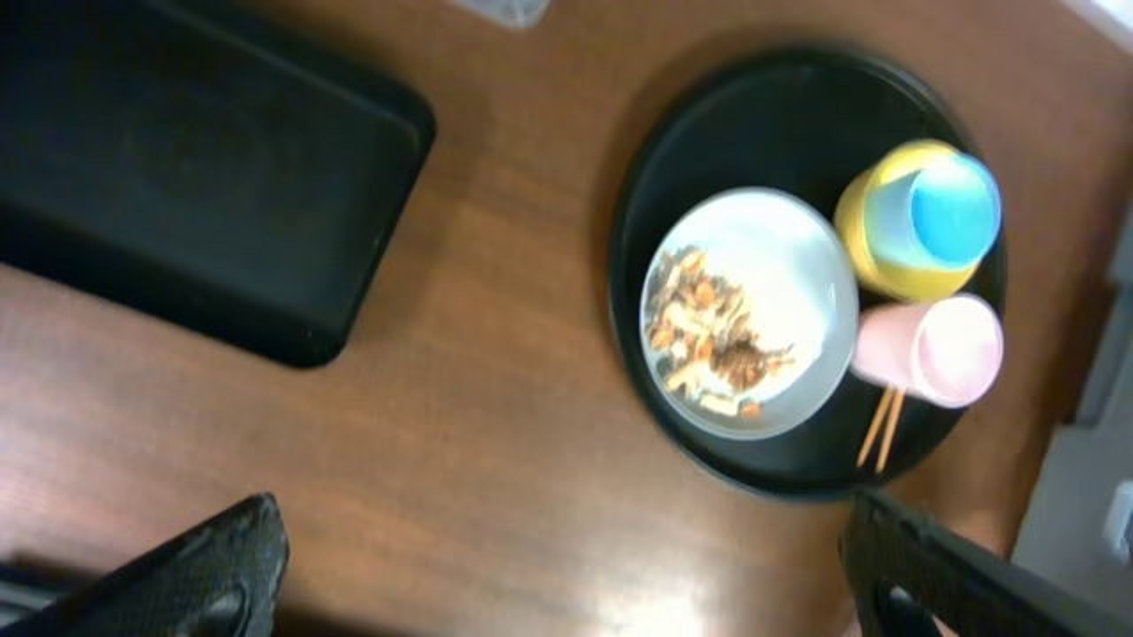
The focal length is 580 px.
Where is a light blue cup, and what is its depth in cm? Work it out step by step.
Location: (933, 211)
Opposite edges: (913, 172), (957, 269)
Apparent size = √((957 - 913)² + (269 - 172)²) = 107 px
Physical size ≈ 7.5 cm
Distance from the camera = focal length · physical size / apparent size = 580 · 7.5 / 107 = 40.7 cm
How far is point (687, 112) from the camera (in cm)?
42.9
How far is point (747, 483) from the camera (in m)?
0.445
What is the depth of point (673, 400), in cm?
41.9
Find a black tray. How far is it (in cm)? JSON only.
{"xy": [215, 151], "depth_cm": 35.8}
